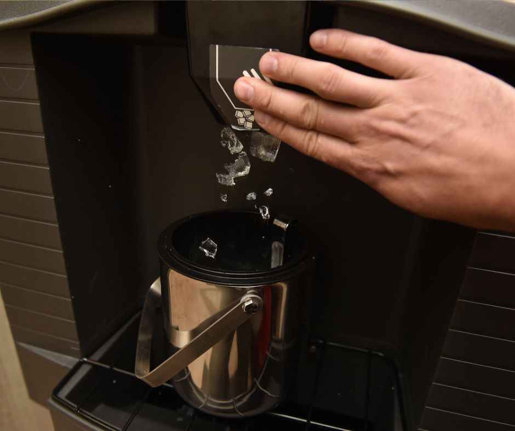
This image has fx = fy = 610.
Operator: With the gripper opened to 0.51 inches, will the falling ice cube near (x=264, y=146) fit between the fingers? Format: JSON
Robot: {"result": false}
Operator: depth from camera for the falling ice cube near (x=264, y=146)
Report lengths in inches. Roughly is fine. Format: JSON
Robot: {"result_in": 18}
